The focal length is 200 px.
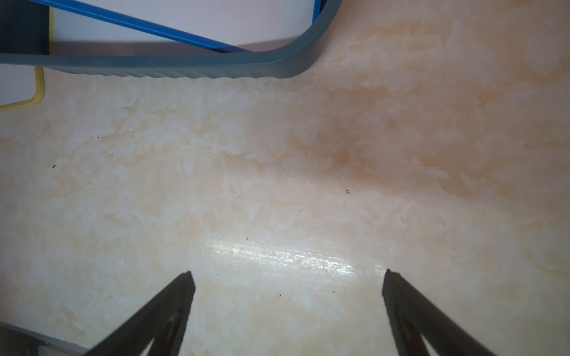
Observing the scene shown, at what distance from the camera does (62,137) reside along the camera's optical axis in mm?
261

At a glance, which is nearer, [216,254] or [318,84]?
[318,84]

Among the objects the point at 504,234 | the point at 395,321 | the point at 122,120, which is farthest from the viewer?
the point at 122,120

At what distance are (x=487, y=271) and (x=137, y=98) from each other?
389 millimetres

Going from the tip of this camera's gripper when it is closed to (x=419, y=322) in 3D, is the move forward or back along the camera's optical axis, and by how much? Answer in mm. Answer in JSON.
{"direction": "back", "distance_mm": 27}

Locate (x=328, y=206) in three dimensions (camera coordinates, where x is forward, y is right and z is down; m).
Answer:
(0.196, 0.043, 0.029)

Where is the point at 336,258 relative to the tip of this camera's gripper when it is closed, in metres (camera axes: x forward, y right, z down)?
(0.101, 0.051, 0.026)

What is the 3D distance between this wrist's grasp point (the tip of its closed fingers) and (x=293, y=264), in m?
0.12

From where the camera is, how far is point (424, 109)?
0.18m

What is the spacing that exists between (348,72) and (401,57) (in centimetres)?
4.5

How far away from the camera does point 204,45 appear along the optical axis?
20.8 cm

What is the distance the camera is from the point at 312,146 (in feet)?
0.65

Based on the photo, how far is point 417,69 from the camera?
17.6 cm

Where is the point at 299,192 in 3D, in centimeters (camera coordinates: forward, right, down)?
(20.1, 1.5, 1.7)

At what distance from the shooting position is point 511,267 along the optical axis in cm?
17.0

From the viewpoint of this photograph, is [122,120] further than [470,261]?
Yes

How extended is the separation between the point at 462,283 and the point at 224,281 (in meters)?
0.23

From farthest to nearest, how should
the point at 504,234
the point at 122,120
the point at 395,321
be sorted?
the point at 122,120, the point at 504,234, the point at 395,321

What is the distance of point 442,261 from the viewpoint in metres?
0.18

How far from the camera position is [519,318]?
171 millimetres

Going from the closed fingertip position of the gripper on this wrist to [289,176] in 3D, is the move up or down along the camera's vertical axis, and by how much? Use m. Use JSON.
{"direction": "up", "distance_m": 0.049}

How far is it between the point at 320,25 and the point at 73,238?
0.37 metres

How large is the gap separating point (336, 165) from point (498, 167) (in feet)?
0.43

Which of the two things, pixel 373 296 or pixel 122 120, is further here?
pixel 122 120

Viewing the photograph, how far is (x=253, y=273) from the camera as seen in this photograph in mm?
214

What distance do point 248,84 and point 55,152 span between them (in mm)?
278

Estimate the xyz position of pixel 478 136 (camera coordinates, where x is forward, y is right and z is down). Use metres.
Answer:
(0.169, 0.165, -0.030)
